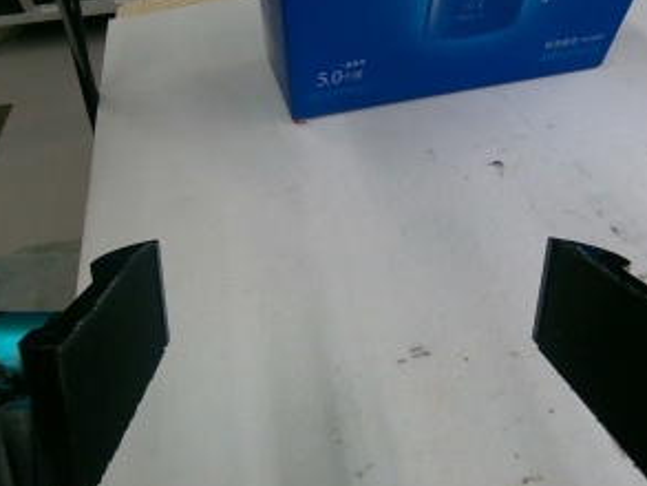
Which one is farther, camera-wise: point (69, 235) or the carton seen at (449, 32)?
point (69, 235)

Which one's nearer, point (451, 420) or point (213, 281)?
point (451, 420)

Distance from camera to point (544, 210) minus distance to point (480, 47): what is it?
-0.051 meters

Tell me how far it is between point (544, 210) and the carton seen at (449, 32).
0.135 meters

